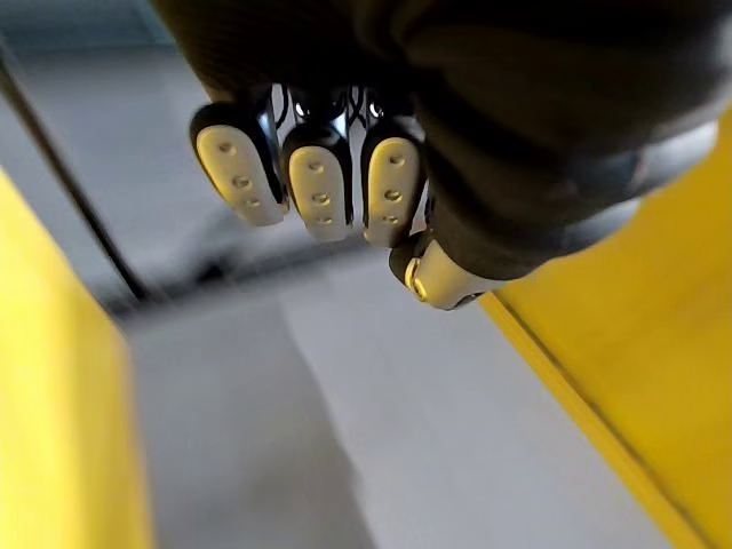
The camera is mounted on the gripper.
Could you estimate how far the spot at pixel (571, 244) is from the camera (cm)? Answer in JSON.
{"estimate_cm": 6.5}

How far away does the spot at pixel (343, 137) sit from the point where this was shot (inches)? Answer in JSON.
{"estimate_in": 3.6}

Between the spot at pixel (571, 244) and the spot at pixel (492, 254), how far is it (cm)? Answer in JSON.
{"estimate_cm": 1.4}

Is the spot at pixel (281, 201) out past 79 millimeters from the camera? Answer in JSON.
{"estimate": true}

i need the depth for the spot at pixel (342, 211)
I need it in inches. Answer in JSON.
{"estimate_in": 4.2}

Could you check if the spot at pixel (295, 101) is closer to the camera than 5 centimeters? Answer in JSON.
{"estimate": false}

